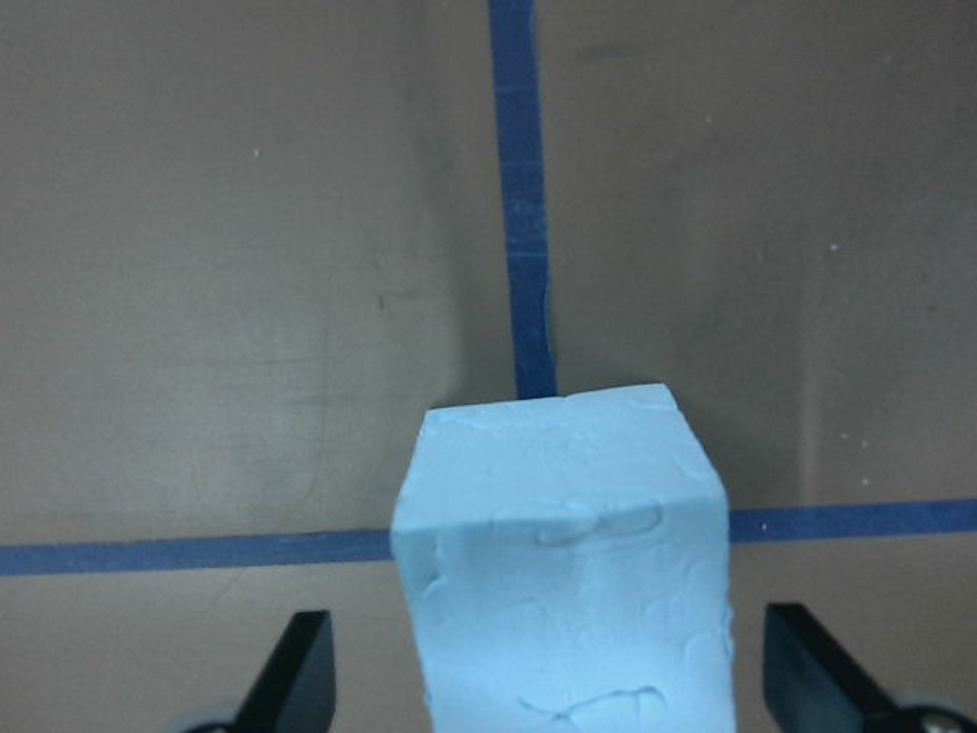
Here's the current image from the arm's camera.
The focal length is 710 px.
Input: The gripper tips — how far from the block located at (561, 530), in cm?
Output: 4.5 cm
